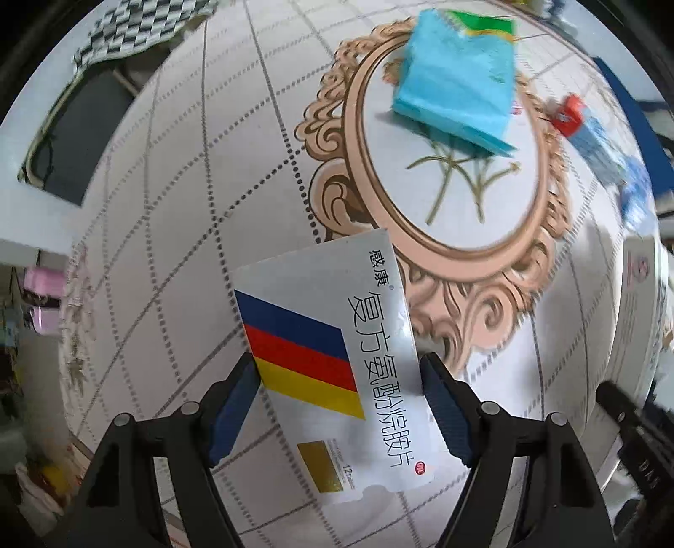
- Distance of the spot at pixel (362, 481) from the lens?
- 10.8 cm
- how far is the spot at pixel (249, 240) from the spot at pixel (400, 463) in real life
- 15.2 cm
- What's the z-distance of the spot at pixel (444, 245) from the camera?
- 14.7 cm
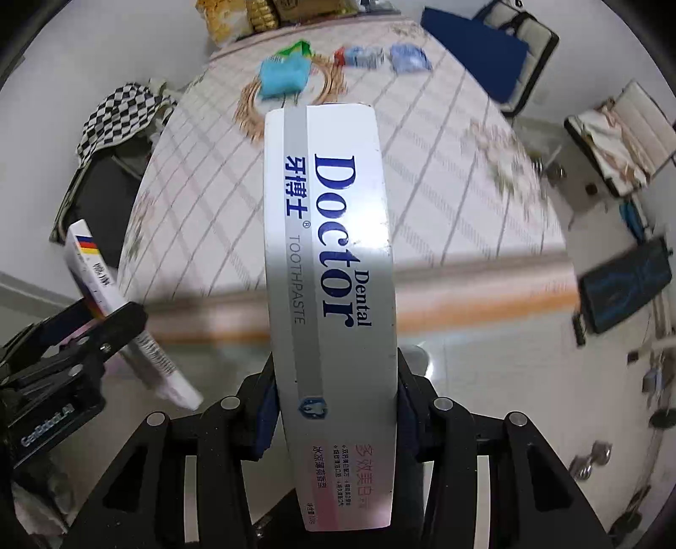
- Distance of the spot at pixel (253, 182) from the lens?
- 31.4 cm
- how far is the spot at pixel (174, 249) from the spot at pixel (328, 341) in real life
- 32.4 cm
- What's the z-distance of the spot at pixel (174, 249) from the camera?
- 31.2 cm
